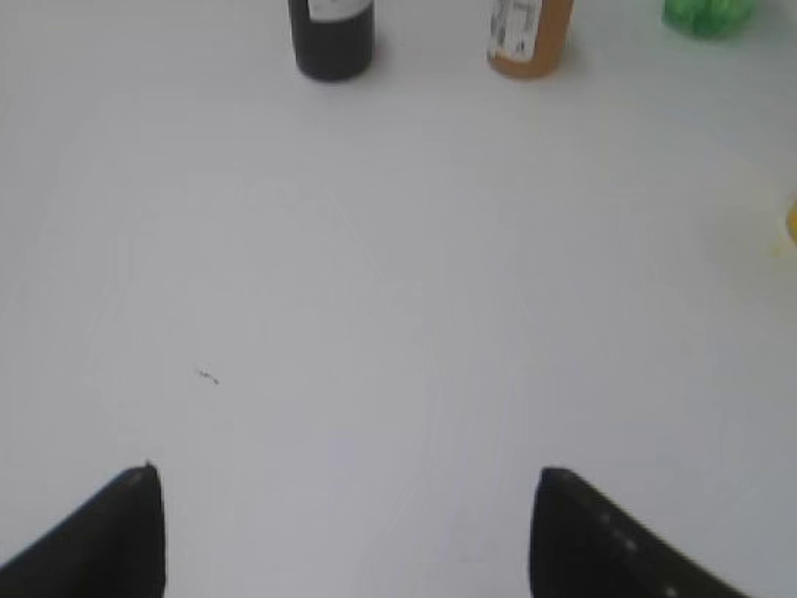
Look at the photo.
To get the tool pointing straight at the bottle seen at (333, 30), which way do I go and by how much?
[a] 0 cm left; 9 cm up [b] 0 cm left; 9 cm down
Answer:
[a]
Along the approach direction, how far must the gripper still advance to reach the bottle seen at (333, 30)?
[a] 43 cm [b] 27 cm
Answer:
[a]
